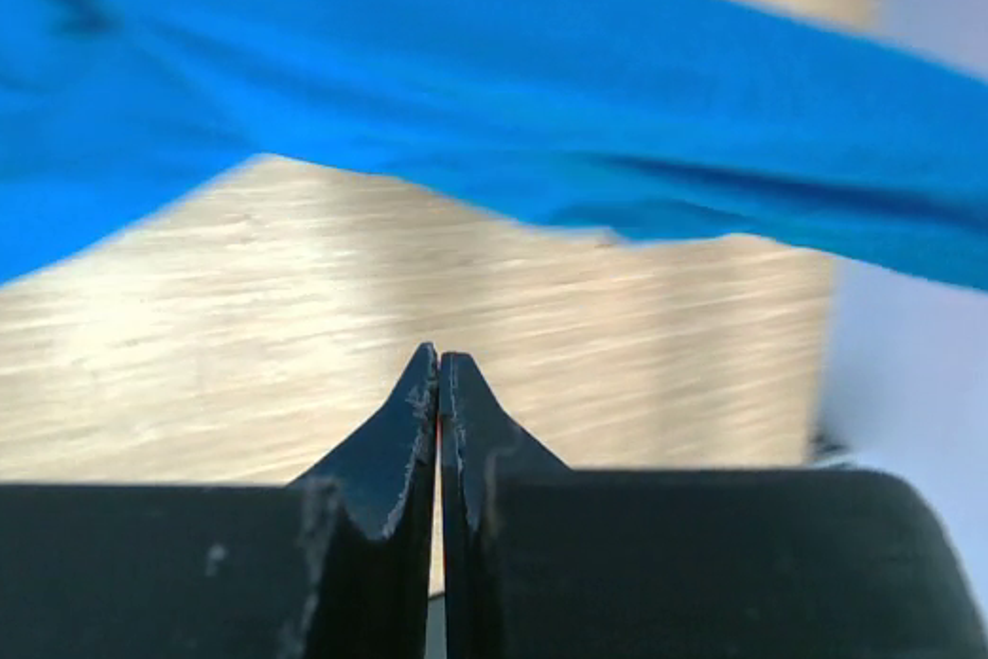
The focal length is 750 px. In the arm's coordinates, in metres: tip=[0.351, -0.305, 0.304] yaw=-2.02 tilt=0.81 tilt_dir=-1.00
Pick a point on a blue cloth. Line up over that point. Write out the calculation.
Blue cloth: at (106, 10)
Spot straight below the gripper: (187, 212)
Gap right in the image ≈ -0.035 m
Gap up in the image ≈ 0.095 m
Image right, in the arm's axes = (cos(yaw), sin(yaw)) = (cos(-2.02), sin(-2.02)) = (-0.434, -0.901)
Image up, in the arm's axes = (-sin(yaw), cos(yaw)) = (0.901, -0.434)
Move = gap right * image right + gap up * image up = -0.035 * (-0.434, -0.901) + 0.095 * (0.901, -0.434) = (0.101, -0.010) m
Target = tip + move = (0.351, -0.305) + (0.101, -0.010) = (0.452, -0.315) m
Distance to move = sqrt(0.101^2 + (-0.010)^2) = 0.101 m
Already lined up (within 0.02 m)? 0.101 >= 0.02, so no
